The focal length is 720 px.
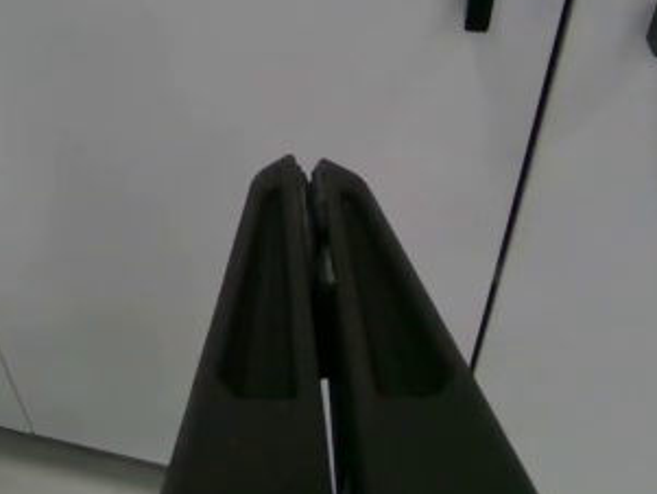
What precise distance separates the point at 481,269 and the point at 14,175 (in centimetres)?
31.2

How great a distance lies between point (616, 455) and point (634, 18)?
0.337 m

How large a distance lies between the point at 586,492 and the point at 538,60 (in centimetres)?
37.4

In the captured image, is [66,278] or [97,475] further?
[97,475]

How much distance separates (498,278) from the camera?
45.6cm

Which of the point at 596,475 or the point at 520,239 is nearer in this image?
the point at 520,239

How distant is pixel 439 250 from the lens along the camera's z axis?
1.459ft

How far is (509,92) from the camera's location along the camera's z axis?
0.367 metres

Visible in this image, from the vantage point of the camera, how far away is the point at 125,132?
421 mm

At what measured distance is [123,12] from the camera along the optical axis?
367 mm

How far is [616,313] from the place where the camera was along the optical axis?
1.496ft

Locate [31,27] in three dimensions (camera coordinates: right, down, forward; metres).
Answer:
(-0.169, -0.124, 0.381)

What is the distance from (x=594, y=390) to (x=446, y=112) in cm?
23.8

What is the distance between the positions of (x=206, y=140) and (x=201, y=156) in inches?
0.47

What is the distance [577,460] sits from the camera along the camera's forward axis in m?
0.558

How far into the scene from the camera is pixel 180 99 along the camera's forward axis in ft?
1.310

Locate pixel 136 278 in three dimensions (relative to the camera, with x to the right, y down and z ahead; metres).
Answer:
(-0.142, 0.023, 0.509)

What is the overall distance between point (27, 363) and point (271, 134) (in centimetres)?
35.5

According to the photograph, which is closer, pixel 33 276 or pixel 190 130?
pixel 190 130

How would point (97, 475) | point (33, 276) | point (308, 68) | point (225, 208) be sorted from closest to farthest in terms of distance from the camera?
point (308, 68) → point (225, 208) → point (33, 276) → point (97, 475)

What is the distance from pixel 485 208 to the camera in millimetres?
418

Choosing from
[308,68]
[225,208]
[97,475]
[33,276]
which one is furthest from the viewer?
[97,475]

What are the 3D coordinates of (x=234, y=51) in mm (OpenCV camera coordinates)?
(-52, -105, 373)
